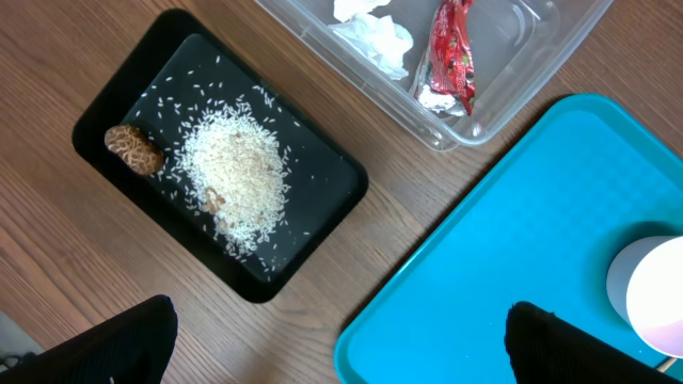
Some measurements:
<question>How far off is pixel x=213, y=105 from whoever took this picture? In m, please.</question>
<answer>The camera is 0.381m from pixel x=213, y=105.</answer>
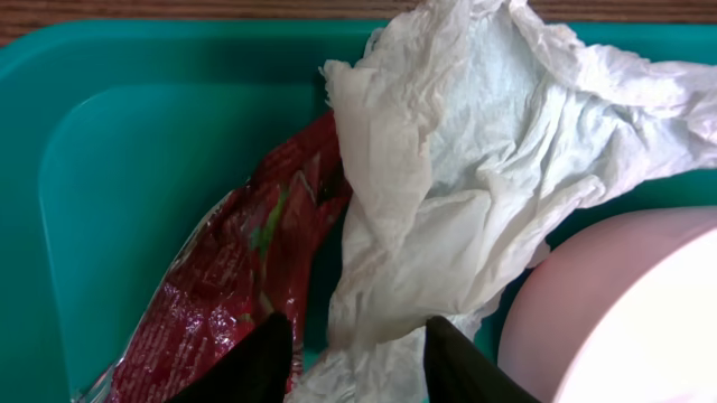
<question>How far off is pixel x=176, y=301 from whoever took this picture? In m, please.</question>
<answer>The camera is 0.100m from pixel x=176, y=301.</answer>
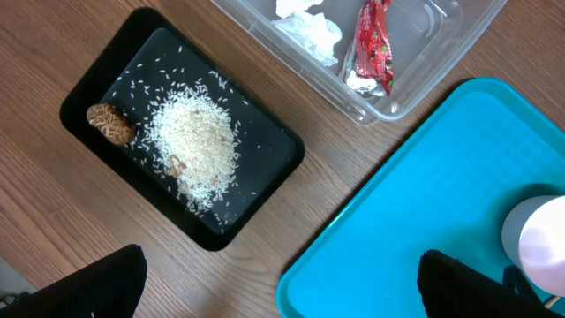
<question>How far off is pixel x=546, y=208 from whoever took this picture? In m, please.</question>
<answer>The camera is 0.339m from pixel x=546, y=208.</answer>
